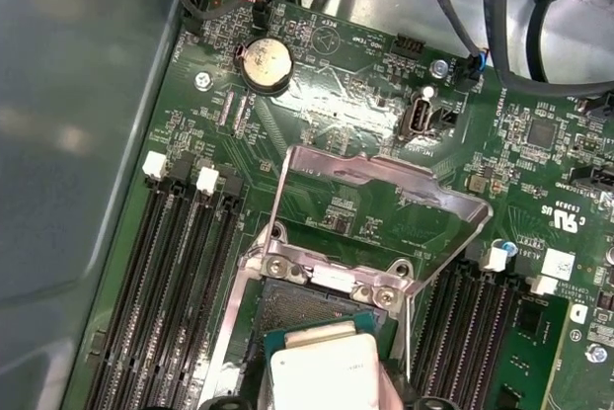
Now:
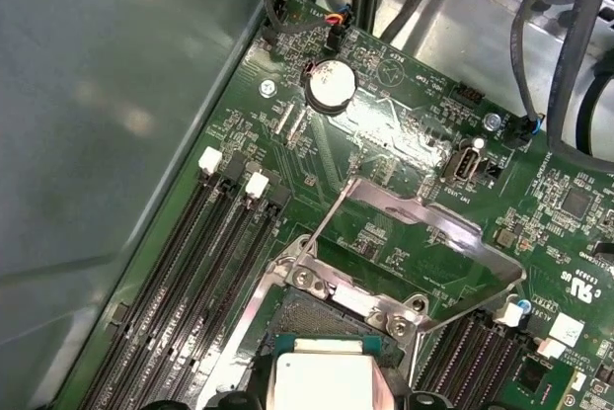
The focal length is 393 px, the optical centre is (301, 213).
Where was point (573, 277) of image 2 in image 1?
[553, 209]
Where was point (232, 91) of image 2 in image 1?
[168, 91]
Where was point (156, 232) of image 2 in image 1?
[119, 251]
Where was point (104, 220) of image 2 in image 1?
[50, 247]
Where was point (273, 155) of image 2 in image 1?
[223, 148]
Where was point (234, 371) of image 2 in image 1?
[227, 377]
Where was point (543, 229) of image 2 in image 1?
[514, 167]
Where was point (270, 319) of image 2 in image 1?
[254, 316]
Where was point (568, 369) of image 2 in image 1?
[563, 303]
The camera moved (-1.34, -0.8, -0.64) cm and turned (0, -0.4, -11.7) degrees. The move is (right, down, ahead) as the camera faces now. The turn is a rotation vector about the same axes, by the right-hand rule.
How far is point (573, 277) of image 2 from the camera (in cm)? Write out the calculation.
Same point in image 1: (553, 209)
Lens distortion: small
Corrected for the turn = (553, 209) rotated by (0, 0.4, 11.7) degrees = (552, 261)
Shift in x = 552 − 573 = -21 px
Pixels from centre = 552 − 301 = 251 px
Depth = (focal length × move right − pixels from centre × move ahead) ÷ shift = (393 × (-1.34) − 251 × (-0.64)) ÷ (-21) = (-526.62 − (-160.64)) ÷ (-21) = -365.98 ÷ (-21) = 17.4 cm
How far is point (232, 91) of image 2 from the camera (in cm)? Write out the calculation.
Same point in image 1: (168, 91)
Lens distortion: small
Corrected for the turn = (168, 91) rotated by (0, 0.4, 11.7) degrees = (198, 67)
Shift in x = 198 − 232 = -34 px
Pixels from centre = 198 − 301 = -103 px
Depth = (focal length × move right − pixels from centre × move ahead) ÷ shift = (393 × (-1.34) − (-103) × (-0.64)) ÷ (-34) = (-526.62 − 65.92) ÷ (-34) = -592.54 ÷ (-34) = 17.4 cm
